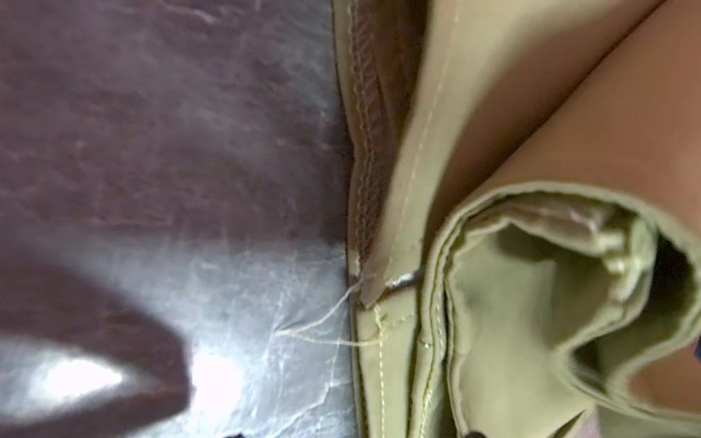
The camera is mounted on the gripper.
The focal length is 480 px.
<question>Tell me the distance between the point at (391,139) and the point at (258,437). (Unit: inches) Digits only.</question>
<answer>2.9</answer>
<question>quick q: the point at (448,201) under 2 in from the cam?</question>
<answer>nope</answer>
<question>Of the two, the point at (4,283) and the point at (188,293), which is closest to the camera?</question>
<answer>point at (4,283)</answer>
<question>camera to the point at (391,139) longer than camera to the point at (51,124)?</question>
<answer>yep</answer>
